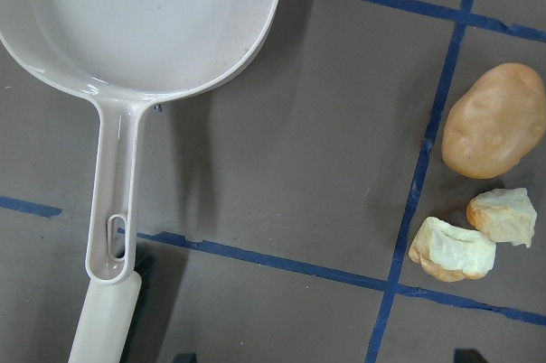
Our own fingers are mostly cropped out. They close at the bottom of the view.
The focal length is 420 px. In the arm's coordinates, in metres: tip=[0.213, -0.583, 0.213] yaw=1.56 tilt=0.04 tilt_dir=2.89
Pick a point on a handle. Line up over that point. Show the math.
Handle: pixel (109, 303)
Going straight down, the gripper lands at: (304, 259)
Offset right in the picture ≈ -0.158 m
Offset up in the picture ≈ -0.025 m
Picture right, in the arm's axes = (cos(yaw), sin(yaw)) = (cos(1.56), sin(1.56)) = (0.011, 1.000)
Picture up, in the arm's axes = (-sin(yaw), cos(yaw)) = (-1.000, 0.011)
Move = offset right * picture right + offset up * picture up = -0.158 * (0.011, 1.000) + (-0.025) * (-1.000, 0.011) = (0.023, -0.158) m
Target = tip + move = (0.213, -0.583) + (0.023, -0.158) = (0.236, -0.741) m
Length of the move = sqrt(0.023^2 + (-0.158)^2) = 0.160 m
Lined up before moving (within 0.02 m)? 0.160 >= 0.02, so no
